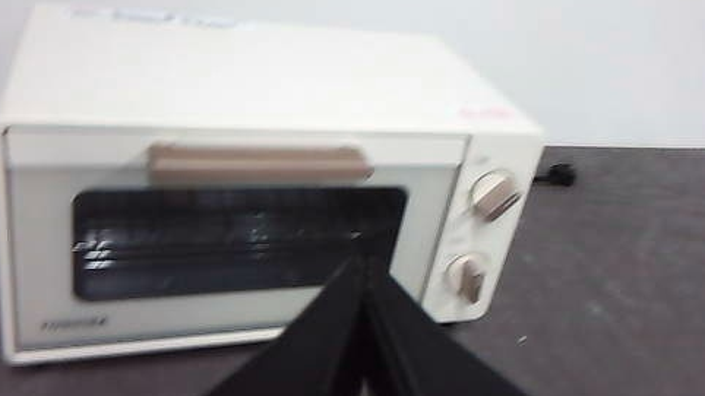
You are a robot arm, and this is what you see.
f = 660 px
(1) L/R offset to the cream oven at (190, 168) from the tips? A rough figure will do.
Solution: left: 99 millimeters
